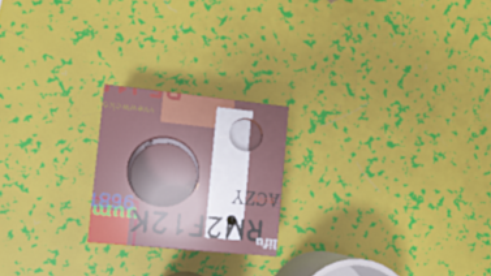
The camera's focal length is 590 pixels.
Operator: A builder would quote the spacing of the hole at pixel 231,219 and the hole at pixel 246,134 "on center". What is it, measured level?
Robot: About 48 millimetres.
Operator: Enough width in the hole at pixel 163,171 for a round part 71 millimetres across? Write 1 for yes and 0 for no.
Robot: 0
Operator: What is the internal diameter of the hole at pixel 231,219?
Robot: About 6 millimetres.
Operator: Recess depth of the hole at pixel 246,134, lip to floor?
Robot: About 7 millimetres.
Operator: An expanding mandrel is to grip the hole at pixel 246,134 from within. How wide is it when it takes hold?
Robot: About 19 millimetres.
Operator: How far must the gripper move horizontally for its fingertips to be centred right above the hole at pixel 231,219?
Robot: About 25 millimetres.
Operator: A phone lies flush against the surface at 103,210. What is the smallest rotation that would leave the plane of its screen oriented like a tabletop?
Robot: About 0°.
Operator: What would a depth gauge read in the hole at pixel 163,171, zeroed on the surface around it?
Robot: About 35 millimetres.
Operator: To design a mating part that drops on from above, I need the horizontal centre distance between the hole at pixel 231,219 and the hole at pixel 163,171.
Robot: About 45 millimetres.
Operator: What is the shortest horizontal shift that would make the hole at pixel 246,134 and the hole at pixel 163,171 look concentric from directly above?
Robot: About 50 millimetres.
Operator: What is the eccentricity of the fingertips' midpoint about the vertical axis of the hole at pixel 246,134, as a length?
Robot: About 69 millimetres.
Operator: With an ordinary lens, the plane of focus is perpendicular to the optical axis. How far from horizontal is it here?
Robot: About 11°.
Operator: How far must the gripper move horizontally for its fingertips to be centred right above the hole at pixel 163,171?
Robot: About 47 millimetres.
